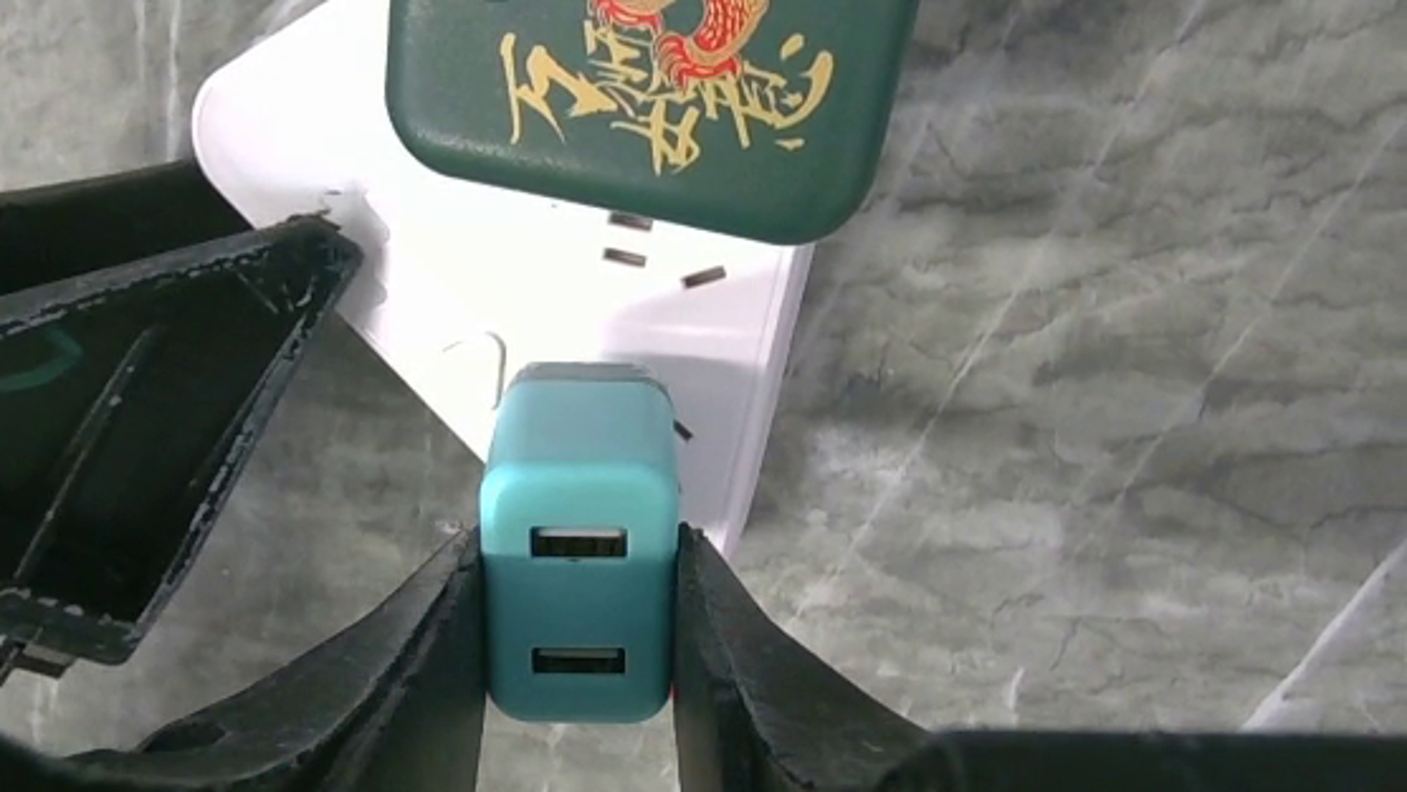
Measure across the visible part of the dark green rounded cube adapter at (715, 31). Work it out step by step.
Actual span ≈ 5.5 cm
Endpoints: (390, 14), (903, 41)
Span in pixels = √((903 - 390)² + (41 - 14)²) = 514 px
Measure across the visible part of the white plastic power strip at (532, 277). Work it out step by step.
Actual span ≈ 12.0 cm
Endpoints: (220, 70), (768, 434)
Span in pixels = √((768 - 220)² + (434 - 70)²) = 658 px
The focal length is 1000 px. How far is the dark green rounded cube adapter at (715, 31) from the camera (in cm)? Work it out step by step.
Depth = focal length · actual span / span in pixels = 1000 · 5.5 / 514 = 10.7 cm
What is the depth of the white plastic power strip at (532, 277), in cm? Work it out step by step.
Depth = focal length · actual span / span in pixels = 1000 · 12.0 / 658 = 18.2 cm
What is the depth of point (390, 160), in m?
0.177
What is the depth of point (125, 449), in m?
0.175
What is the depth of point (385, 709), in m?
0.085
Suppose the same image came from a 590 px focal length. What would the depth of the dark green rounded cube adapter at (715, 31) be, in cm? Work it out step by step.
Depth = focal length · actual span / span in pixels = 590 · 5.5 / 514 = 6.3 cm
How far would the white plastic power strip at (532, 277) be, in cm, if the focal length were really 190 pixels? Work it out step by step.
Depth = focal length · actual span / span in pixels = 190 · 12.0 / 658 = 3.5 cm
